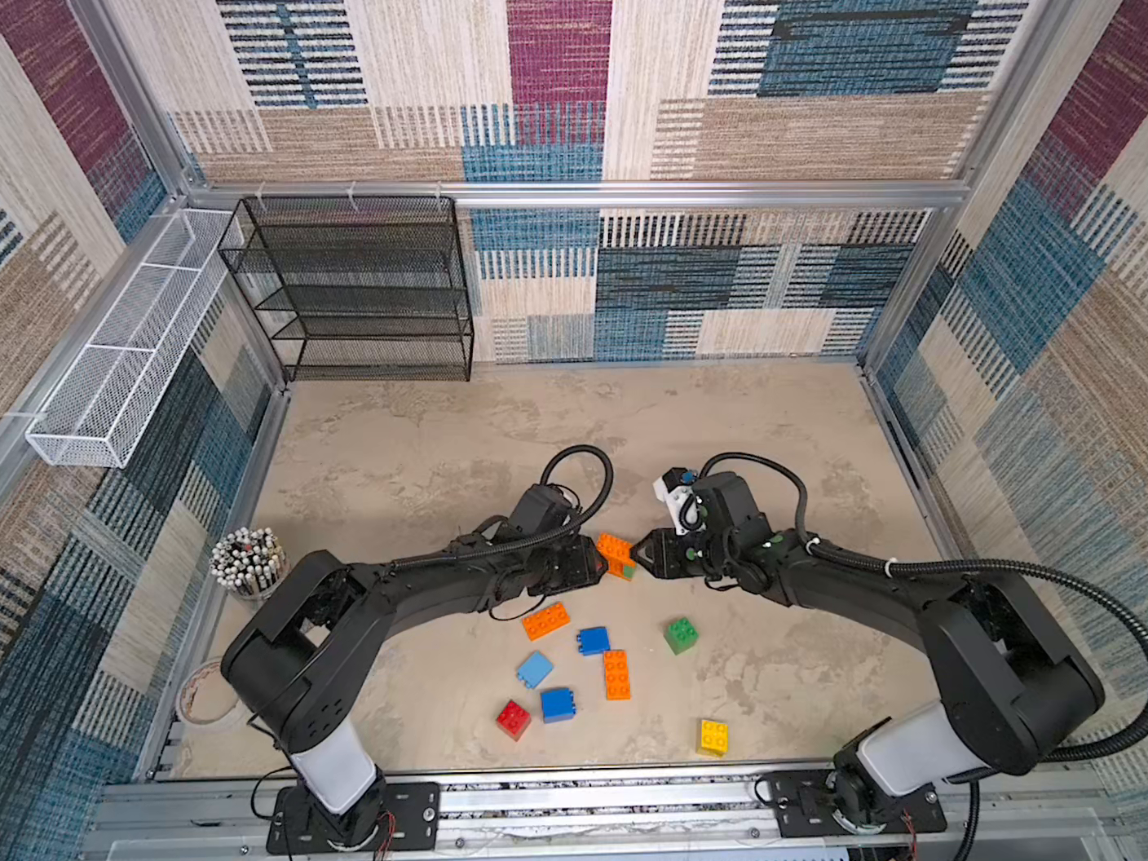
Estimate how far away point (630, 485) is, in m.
1.055
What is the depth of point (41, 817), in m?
0.682
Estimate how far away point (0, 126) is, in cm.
64.4
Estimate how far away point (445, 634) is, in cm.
89.8
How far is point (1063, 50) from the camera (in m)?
0.796
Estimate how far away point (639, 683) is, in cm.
85.6
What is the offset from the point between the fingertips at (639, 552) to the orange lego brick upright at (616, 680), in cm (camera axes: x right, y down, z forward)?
-4.0, 16.3, -6.2
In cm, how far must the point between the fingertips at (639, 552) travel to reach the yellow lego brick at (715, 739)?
26.0
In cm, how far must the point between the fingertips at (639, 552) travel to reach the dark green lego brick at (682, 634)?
12.7
